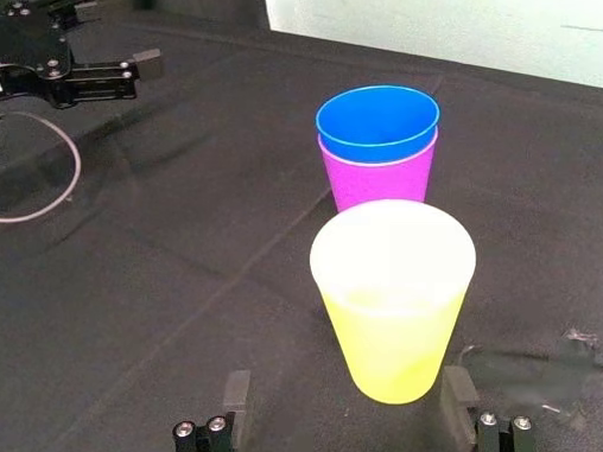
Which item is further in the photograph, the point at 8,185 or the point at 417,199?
the point at 8,185

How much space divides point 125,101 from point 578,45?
1.971 ft

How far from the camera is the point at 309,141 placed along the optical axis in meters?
0.41

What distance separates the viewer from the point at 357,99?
26.9 centimetres

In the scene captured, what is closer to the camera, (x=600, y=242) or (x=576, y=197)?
(x=600, y=242)

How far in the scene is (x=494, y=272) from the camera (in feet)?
0.89

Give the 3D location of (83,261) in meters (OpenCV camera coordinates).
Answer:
(-0.152, 0.025, 0.331)

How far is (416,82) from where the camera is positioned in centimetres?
46.4

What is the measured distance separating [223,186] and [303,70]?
21.2 cm

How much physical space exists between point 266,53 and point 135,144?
0.697 ft

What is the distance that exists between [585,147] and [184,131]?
0.35 metres

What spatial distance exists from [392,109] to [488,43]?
55.4 cm

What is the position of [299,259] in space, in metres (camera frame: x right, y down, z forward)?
(-0.001, 0.022, 0.303)

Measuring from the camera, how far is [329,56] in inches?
21.29

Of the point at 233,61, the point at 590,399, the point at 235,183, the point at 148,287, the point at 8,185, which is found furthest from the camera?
the point at 233,61

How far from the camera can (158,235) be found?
341mm

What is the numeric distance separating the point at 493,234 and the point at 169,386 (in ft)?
0.70

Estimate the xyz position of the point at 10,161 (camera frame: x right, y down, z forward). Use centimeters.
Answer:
(-27.7, -6.1, 45.2)

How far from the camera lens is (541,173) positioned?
33.2 centimetres

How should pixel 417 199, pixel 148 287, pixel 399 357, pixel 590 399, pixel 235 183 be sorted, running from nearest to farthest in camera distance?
pixel 399 357 → pixel 590 399 → pixel 417 199 → pixel 148 287 → pixel 235 183

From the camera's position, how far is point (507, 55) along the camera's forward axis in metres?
0.71

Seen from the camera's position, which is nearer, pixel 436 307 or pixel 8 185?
pixel 436 307

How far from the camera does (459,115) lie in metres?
0.41
